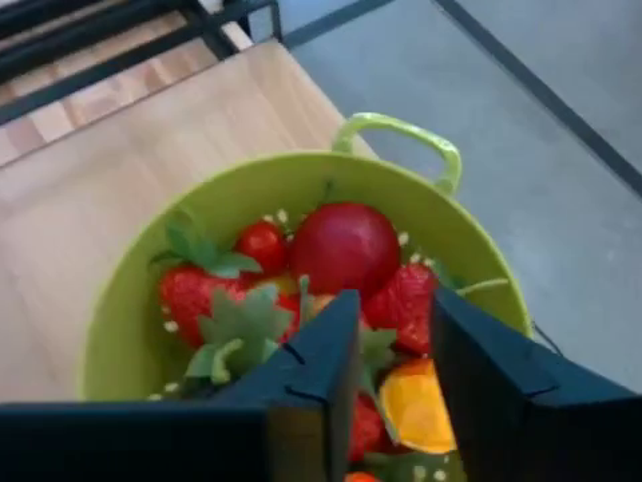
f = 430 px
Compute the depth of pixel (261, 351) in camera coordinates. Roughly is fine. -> 5 inches
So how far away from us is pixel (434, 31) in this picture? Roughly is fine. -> 64 inches
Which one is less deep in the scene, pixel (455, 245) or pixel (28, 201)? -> Pixel (455, 245)
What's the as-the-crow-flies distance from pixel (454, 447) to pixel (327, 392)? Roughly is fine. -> 4 inches
